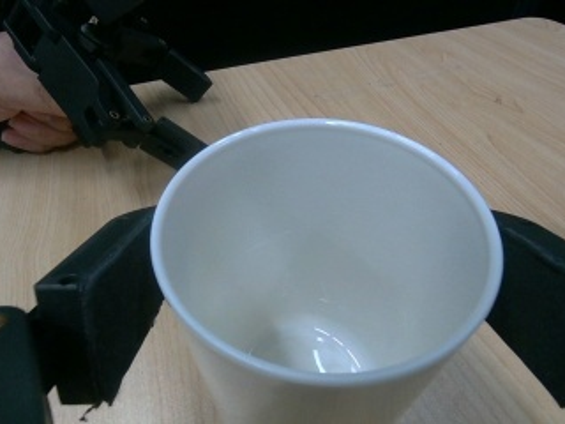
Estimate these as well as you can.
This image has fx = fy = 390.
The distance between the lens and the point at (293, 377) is 5 centimetres.
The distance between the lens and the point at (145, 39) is 27 centimetres.
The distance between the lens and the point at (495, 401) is 15 centimetres.
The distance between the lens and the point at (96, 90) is 19 centimetres.
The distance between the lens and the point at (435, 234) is 9 centimetres.
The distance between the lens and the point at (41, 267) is 20 centimetres.
